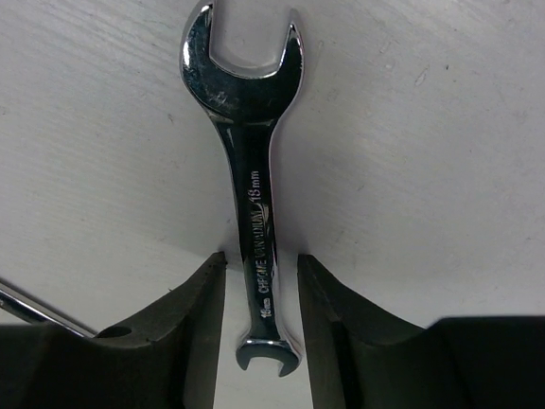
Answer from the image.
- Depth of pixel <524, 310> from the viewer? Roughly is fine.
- ~16 centimetres
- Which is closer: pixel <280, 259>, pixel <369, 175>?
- pixel <369, 175>
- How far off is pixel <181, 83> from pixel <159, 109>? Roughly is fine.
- ~1 centimetre
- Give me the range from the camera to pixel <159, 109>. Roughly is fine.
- ~11 centimetres
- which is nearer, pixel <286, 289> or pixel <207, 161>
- pixel <207, 161>
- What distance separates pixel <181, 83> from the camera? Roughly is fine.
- ~11 centimetres
